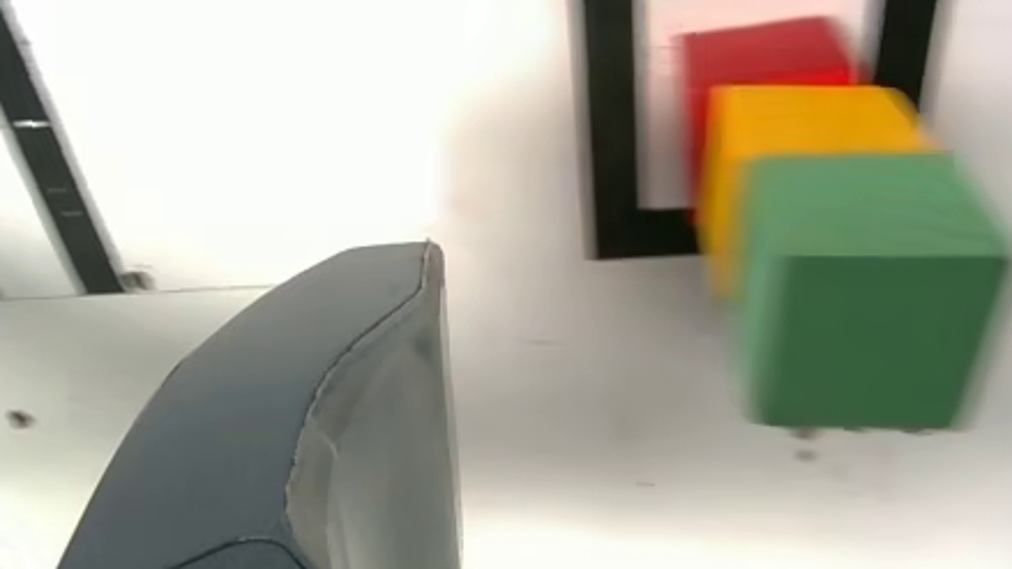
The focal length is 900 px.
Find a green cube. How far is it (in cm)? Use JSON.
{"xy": [877, 254], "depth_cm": 15.3}
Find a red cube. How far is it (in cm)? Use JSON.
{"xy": [789, 51], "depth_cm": 23.0}
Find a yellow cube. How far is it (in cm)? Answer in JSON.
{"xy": [757, 120], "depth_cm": 20.0}
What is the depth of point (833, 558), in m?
0.37
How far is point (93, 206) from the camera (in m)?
0.31
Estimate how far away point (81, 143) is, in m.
0.30
